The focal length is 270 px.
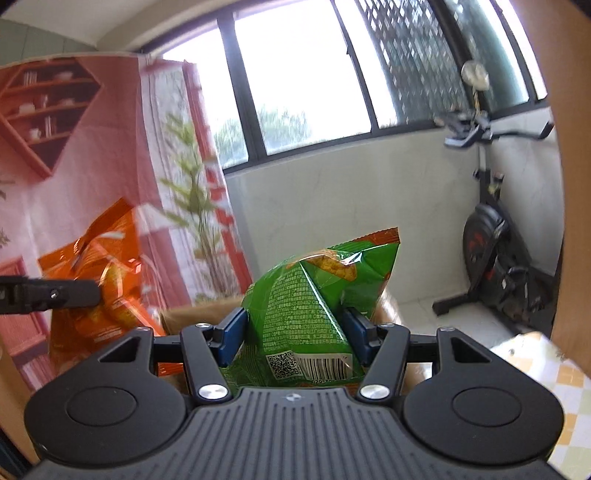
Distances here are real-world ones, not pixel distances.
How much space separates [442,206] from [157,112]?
1569mm

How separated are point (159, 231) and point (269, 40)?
1442 mm

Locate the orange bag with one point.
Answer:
(100, 281)

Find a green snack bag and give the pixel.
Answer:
(313,303)

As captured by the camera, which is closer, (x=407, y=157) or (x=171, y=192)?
(x=171, y=192)

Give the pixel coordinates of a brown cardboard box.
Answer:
(200, 314)

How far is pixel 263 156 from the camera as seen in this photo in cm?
164.0

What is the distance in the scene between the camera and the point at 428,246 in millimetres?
1475

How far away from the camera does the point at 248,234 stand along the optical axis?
1.631m

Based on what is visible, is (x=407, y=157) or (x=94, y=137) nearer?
(x=94, y=137)

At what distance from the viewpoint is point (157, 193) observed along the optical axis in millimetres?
1059

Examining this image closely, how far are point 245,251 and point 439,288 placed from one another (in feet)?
3.988

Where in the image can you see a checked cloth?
(553, 380)

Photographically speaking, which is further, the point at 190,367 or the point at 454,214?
the point at 454,214

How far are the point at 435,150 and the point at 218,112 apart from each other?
4.509ft

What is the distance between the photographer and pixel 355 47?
4.646 feet

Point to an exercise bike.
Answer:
(494, 251)

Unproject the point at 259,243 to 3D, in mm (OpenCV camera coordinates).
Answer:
(-213, -18, 1628)

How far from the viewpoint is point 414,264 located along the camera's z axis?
4.970ft

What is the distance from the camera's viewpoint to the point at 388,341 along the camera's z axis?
81 millimetres

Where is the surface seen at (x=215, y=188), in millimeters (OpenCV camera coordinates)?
(-398, -291, 1316)

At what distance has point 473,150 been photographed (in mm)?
1280
